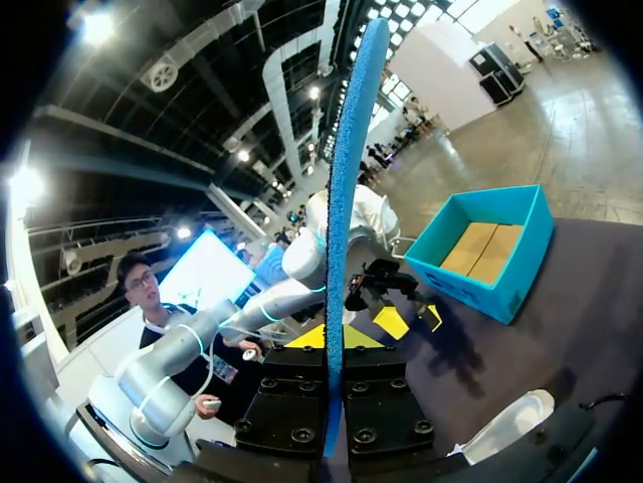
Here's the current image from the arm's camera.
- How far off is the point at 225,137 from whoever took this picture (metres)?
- 5.1 meters.
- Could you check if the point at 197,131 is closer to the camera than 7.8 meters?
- yes
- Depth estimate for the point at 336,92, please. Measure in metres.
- It's 6.6 meters away.
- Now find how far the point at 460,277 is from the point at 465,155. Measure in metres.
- Looks like 3.9 meters.
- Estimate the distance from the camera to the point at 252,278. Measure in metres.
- 1.8 meters from the camera.
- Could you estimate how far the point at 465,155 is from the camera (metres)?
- About 3.1 meters from the camera.
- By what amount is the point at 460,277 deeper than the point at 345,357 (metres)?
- My estimate is 0.3 meters.
